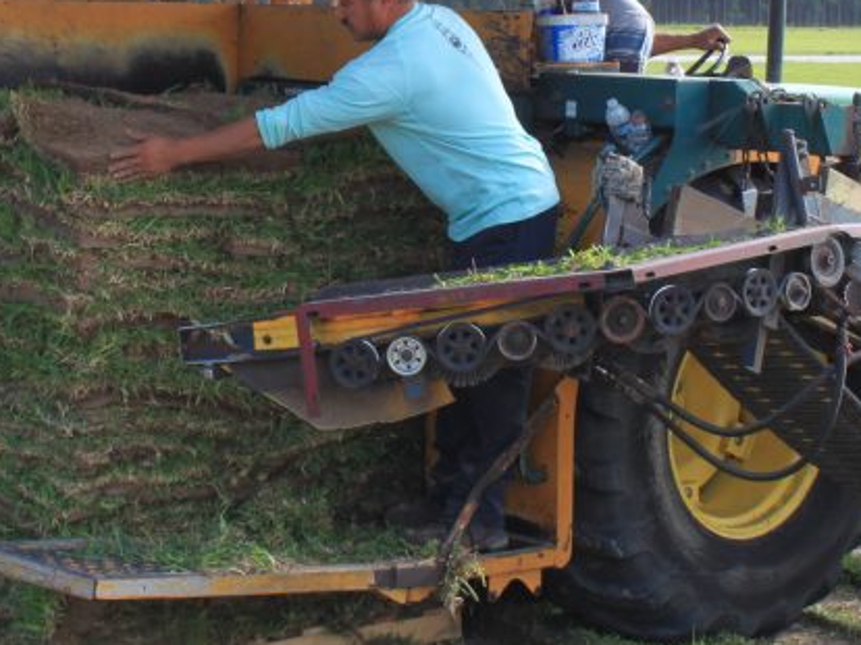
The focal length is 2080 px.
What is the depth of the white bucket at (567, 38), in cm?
675.8
